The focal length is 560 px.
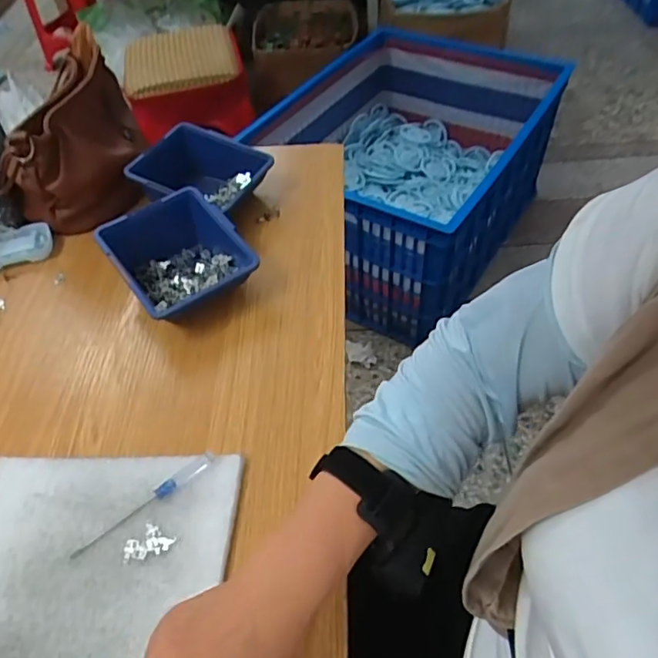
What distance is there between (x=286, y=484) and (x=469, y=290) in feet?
3.512

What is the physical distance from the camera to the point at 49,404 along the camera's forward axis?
0.524m

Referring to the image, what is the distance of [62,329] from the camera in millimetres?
584

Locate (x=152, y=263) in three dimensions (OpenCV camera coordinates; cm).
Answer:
(-19.4, -7.2, 61.7)

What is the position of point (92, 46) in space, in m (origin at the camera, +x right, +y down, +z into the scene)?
(-0.282, -0.336, 0.666)

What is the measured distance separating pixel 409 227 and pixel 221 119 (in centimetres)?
65.2

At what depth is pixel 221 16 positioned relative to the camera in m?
1.640

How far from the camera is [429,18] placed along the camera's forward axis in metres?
1.704

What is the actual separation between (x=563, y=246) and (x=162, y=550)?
345 millimetres

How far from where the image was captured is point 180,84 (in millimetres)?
1318

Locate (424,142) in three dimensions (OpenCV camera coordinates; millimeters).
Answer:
(283, -549, 1653)

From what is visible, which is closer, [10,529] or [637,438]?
[637,438]

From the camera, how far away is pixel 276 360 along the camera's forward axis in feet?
1.762

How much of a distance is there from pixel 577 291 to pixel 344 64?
1.466 m

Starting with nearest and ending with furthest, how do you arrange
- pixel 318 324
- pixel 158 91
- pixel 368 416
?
pixel 368 416 → pixel 318 324 → pixel 158 91

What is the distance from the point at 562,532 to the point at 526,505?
0.025 meters

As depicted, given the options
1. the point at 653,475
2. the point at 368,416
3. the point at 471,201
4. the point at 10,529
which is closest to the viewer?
the point at 653,475

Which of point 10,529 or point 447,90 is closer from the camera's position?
point 10,529

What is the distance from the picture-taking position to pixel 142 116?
1.327 metres

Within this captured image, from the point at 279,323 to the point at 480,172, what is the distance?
117.7 cm

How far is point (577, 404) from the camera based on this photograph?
271 millimetres

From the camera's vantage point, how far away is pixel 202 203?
0.603 meters

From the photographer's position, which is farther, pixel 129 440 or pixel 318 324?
pixel 318 324
